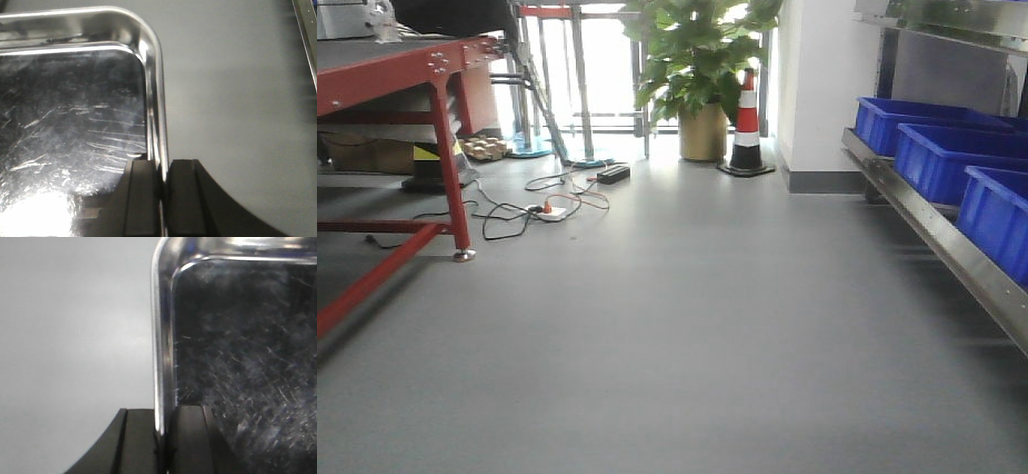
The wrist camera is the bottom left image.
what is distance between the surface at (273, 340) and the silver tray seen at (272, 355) The distance is about 0.8 cm.
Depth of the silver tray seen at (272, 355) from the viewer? 15.6 cm.
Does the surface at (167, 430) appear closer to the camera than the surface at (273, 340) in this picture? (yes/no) yes
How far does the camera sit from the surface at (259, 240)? Around 15.8 cm.
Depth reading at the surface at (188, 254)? 15.7 cm from the camera.
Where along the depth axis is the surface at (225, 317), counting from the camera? Depth: 15.6 cm.
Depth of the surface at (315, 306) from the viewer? 16.4 cm or so.
